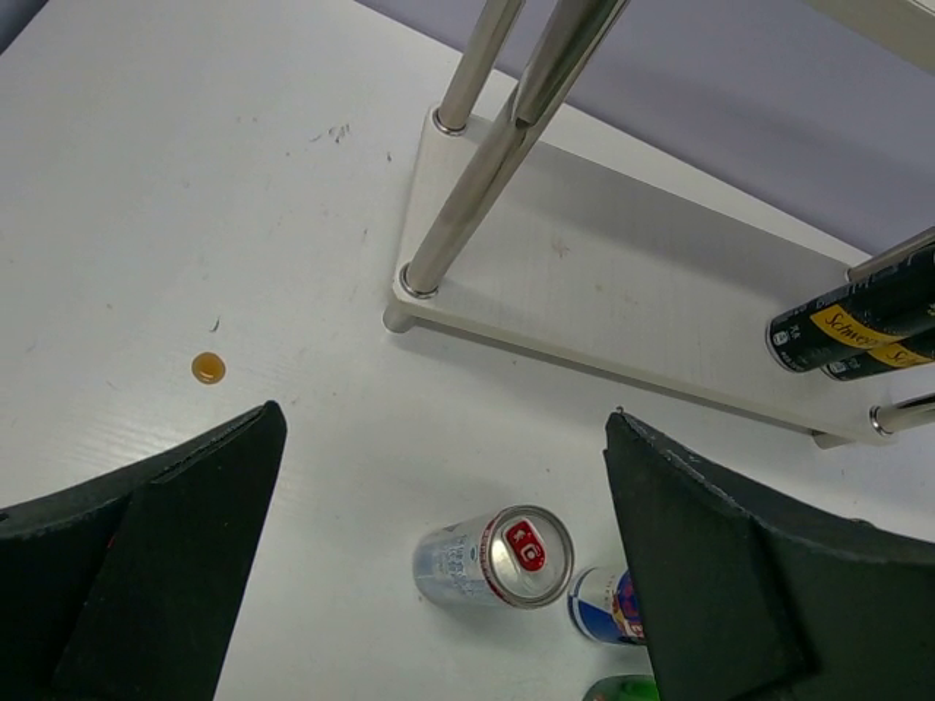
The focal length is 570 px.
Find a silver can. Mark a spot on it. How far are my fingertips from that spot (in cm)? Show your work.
Where the fingertips would meet: at (442, 422), depth ≈ 14.9 cm
Silver can: at (512, 555), depth ≈ 29.3 cm
Ahead = object depth − fingertip depth = 29.3 − 14.9 = 14.4 cm
Right of the fingertips ≈ 3.0 cm
Down from the fingertips ≈ 8.6 cm
Distance = √(ahead² + right² + down²) = √(14.4² + 3.0² + 8.6²) = 17.0 cm
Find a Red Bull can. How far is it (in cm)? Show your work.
Pixel: (602, 598)
Edge pixels: (606, 568), (606, 641)
Size in the image = 641 − 568 = 73 px
True size ≈ 5.0 cm
Depth = focal length × true size / size in the image = 570 × 5.0 / 73 = 39.0 cm
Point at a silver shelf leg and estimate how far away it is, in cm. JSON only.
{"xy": [579, 22], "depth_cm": 21.6}
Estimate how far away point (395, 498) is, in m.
0.413
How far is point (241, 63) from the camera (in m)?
0.502
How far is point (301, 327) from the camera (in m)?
0.434
